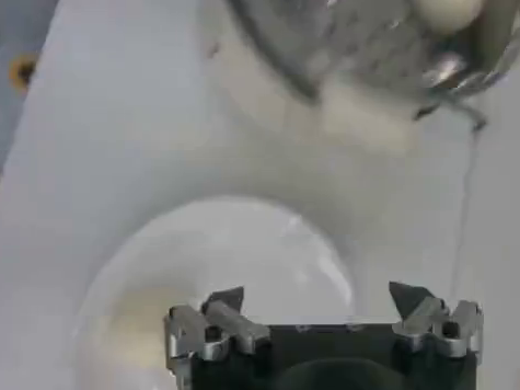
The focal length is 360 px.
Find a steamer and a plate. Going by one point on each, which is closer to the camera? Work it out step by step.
Steamer: at (389, 55), depth ~ 35.0 cm
Plate: at (223, 263), depth ~ 41.4 cm
Compare the depths: 35.0 < 41.4
Answer: steamer
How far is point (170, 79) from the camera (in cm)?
40.9
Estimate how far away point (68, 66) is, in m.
0.37
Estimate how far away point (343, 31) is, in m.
0.33
